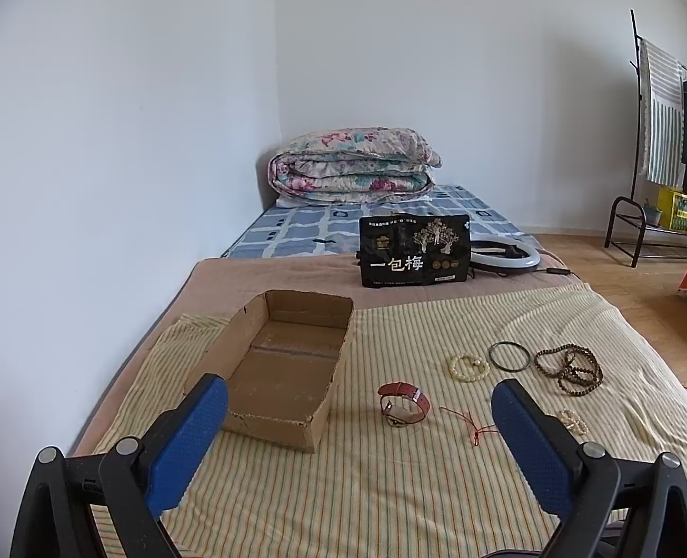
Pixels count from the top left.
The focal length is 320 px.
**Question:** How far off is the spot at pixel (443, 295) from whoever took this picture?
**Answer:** Somewhere near 64.3 cm.

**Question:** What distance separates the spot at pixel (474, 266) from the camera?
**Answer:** It's about 71.4 cm away.

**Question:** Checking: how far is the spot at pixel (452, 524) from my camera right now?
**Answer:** 23.9 cm, roughly.

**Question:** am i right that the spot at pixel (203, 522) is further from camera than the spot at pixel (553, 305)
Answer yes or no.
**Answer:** No.

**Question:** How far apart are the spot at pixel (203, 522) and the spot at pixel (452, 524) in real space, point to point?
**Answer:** About 25.5 cm, straight-line.

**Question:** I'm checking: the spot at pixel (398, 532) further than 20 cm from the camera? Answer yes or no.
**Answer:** Yes.

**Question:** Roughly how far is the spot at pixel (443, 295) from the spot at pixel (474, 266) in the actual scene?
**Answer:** Roughly 13.7 cm.

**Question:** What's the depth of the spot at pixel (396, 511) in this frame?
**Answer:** Depth: 26.2 cm.

